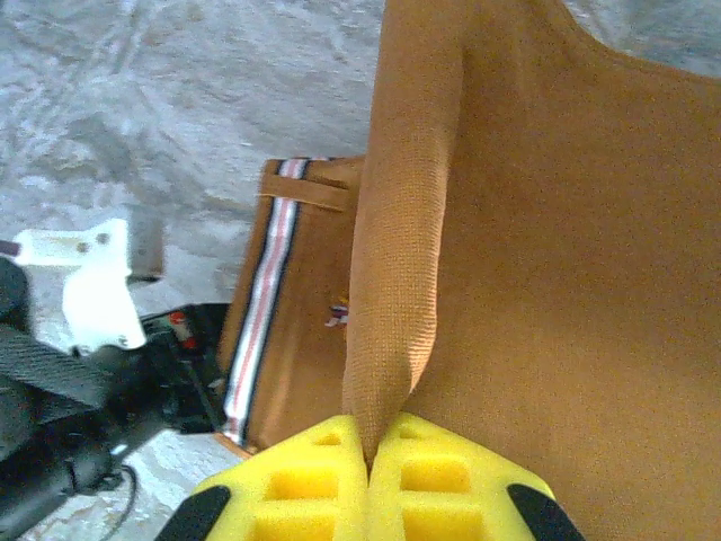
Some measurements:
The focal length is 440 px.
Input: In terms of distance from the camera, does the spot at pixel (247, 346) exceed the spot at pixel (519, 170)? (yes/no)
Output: Yes
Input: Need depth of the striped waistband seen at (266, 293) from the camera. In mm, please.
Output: Around 263mm
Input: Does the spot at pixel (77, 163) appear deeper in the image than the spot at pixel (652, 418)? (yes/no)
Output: Yes
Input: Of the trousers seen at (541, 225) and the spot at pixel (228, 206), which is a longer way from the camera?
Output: The spot at pixel (228, 206)
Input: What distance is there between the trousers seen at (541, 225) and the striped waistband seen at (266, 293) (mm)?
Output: Around 156mm
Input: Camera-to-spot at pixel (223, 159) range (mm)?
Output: Around 340mm
